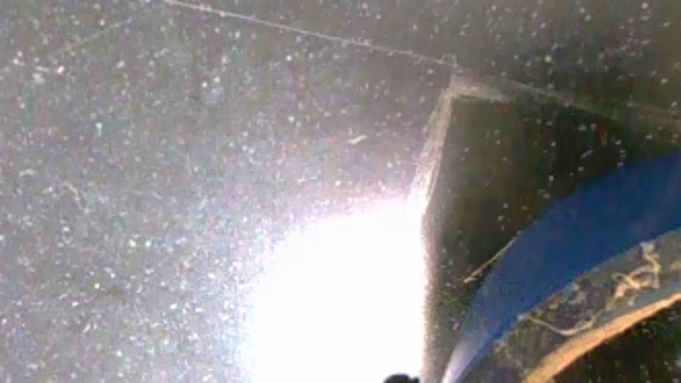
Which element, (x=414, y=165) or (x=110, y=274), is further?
(x=110, y=274)

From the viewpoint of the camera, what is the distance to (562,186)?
0.110 m

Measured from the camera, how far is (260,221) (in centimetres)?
13.1

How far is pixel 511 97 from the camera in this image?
0.111 metres

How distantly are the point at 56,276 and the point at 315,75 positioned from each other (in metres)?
0.070

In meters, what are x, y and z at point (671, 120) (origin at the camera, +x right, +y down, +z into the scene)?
(0.054, -0.012, 0.103)

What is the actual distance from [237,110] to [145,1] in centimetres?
2.7

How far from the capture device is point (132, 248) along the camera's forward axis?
0.141 m

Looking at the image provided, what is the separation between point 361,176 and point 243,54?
31 millimetres

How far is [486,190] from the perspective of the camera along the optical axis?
115mm

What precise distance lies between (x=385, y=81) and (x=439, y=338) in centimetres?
4.7

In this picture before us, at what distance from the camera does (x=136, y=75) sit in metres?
0.135

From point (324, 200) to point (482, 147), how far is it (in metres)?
0.031

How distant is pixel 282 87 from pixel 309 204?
22mm

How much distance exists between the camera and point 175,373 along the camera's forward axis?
5.58 inches

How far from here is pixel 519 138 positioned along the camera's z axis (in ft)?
0.367

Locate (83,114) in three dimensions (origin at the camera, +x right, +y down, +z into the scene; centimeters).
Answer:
(-4.9, -1.5, 14.0)

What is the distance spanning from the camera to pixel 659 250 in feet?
0.191

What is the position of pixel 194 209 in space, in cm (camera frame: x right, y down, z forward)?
(-2.7, 0.3, 13.5)

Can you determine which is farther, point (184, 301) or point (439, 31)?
point (184, 301)
